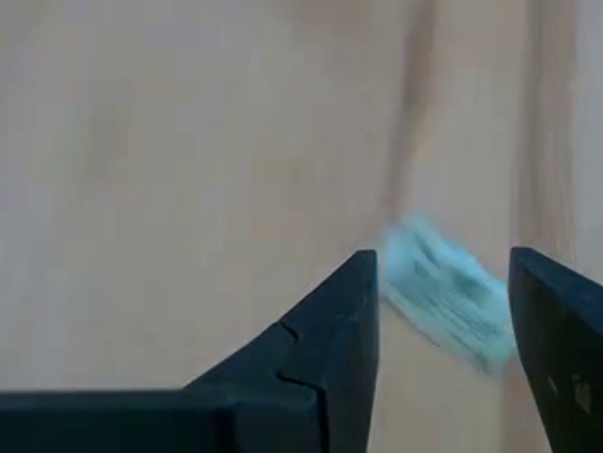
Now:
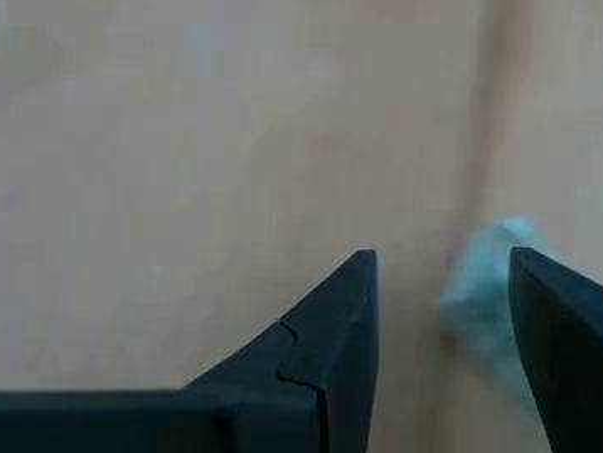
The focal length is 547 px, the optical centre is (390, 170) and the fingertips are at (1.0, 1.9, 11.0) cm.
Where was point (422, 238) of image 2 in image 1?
[355, 237]
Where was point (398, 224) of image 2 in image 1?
[339, 228]
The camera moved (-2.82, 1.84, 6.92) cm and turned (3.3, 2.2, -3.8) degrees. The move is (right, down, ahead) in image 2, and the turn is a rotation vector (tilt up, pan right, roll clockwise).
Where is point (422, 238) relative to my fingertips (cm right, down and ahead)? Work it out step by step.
Match in image 1: (355, 237)
Lens distortion: small
Corrected for the turn = (355, 237) rotated by (-3.3, -2.2, 3.8) degrees = (328, 266)
Parallax in x = 328 - 422 = -94 px
Pixels from centre = 328 - 390 = -62 px
Depth = (focal length · move right - pixels from centre · move ahead) / parallax = (547 · (-2.82) - (-62) · 6.92) / (-94) = (-1542.54 - (-429.04)) / (-94) = -1113.5 / (-94) = 11.8 cm
Right of the camera = (x - centre x) · depth / focal length = (422 - 390) · 11.8 / 547 = 0.7 cm
Down from the camera = (y - centre y) · depth / focal length = (238 - 170) · 11.8 / 547 = 1.5 cm
From the fingertips = (right, down, depth) - fingertips = (0.7, 1.5, 11.8) - (1.0, 1.9, 11.0) = (-0.3, -0.4, 0.8) cm
Between the fingers? maybe
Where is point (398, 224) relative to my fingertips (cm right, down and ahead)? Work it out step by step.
Match in image 1: (339, 228)
Lens distortion: small
Corrected for the turn = (339, 228) rotated by (-3.3, -2.2, 3.8) degrees = (312, 256)
Parallax in x = 312 - 398 = -86 px
Pixels from centre = 312 - 390 = -78 px
Depth = (focal length · move right - pixels from centre · move ahead) / parallax = (547 · (-2.82) - (-78) · 6.92) / (-86) = (-1542.54 - (-539.76)) / (-86) = -1002.78 / (-86) = 11.7 cm
Right of the camera = (x - centre x) · depth / focal length = (398 - 390) · 11.7 / 547 = 0.2 cm
Down from the camera = (y - centre y) · depth / focal length = (224 - 170) · 11.7 / 547 = 1.2 cm
From the fingertips = (right, down, depth) - fingertips = (0.2, 1.2, 11.7) - (1.0, 1.9, 11.0) = (-0.8, -0.7, 0.7) cm
Between the fingers? maybe
